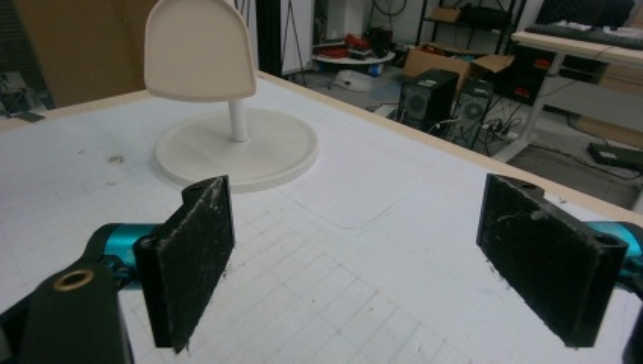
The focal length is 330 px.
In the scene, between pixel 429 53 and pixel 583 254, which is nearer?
pixel 583 254

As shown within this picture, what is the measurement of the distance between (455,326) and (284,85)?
578 millimetres

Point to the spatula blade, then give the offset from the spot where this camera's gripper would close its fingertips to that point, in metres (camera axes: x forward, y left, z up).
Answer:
[202,52], offset (0.212, 0.126, 0.134)

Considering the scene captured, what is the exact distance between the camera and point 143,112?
0.519 meters

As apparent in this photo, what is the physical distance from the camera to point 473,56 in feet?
8.135

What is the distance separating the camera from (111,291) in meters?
0.054

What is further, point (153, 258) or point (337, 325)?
point (337, 325)

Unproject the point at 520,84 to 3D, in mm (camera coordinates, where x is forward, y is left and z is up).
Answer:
(2471, -1507, 734)

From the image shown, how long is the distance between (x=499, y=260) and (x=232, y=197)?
0.298m

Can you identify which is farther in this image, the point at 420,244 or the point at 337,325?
the point at 420,244

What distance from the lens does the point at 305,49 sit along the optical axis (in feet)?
7.741

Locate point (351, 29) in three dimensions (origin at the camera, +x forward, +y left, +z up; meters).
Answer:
(2.960, -0.269, 1.367)

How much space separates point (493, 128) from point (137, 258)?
2.207 metres

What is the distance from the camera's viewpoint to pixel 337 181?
38.9 cm

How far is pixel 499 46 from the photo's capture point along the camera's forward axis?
2.613 m

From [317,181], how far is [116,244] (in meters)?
0.319

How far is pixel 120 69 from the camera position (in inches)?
61.05

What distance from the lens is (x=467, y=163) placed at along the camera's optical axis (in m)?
0.437
